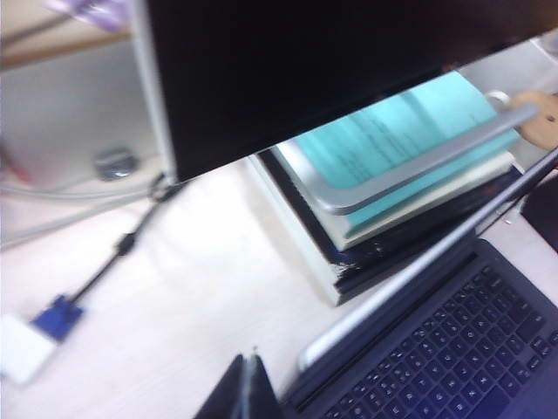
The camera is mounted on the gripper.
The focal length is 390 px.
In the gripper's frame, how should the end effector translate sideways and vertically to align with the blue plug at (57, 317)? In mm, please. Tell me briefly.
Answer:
It's 203 mm left and 183 mm down.
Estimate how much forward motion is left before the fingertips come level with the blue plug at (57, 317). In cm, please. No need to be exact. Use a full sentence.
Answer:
The blue plug at (57, 317) lies ahead of the gripper tips, along the gripper axis, by 20 cm.
